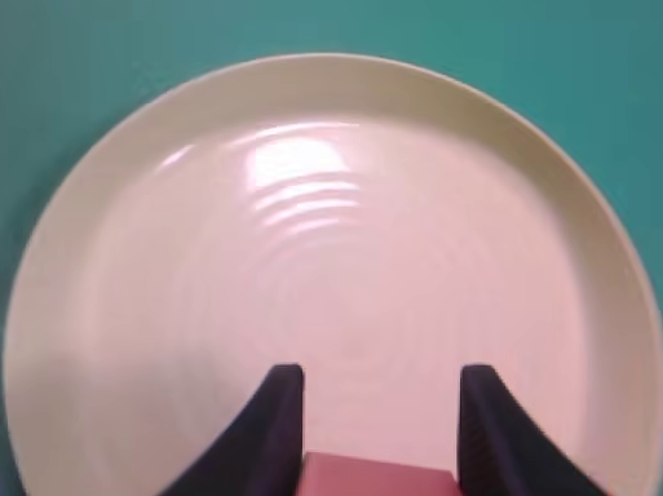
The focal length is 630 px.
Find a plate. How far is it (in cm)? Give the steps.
Location: (120, 235)
Edges: (7, 317), (644, 273)
Span in the image = √((644 − 7)² + (317 − 273)²) = 639 px
Real span ≈ 19.7 cm
Depth = focal length × real span / span in the image = 630 × 19.7 / 639 = 19.4 cm
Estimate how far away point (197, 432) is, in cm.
18.8
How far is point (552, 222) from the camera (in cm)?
23.1
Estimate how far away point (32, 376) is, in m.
0.180
